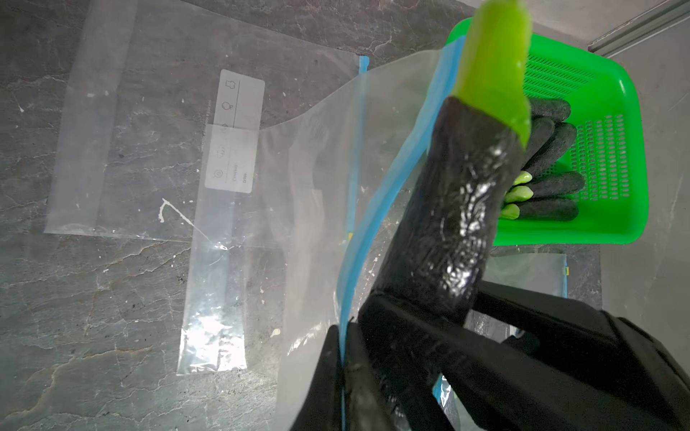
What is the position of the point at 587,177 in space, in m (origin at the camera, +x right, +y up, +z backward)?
(0.438, 0.048, -0.432)

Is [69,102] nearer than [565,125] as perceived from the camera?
Yes

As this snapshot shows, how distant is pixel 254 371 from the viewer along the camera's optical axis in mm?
286

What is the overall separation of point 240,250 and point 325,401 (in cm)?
26.0

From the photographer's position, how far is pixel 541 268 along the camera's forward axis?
0.428 meters

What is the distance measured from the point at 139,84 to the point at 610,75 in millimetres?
674

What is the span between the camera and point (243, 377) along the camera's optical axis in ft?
0.924

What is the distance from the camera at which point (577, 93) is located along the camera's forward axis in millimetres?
424

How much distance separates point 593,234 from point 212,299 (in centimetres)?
51.6

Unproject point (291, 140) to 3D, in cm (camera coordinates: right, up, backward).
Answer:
(-6.9, 8.1, -32.0)

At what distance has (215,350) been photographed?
0.905 feet

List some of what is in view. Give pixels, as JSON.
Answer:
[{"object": "clear zip-top bag", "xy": [317, 187]}]

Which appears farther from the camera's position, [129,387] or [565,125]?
[565,125]

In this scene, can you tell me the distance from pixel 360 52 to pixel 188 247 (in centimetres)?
34.0

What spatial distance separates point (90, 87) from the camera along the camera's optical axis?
262 millimetres

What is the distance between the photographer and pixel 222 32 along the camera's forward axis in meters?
0.306

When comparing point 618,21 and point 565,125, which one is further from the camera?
point 618,21

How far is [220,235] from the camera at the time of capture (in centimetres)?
28.7
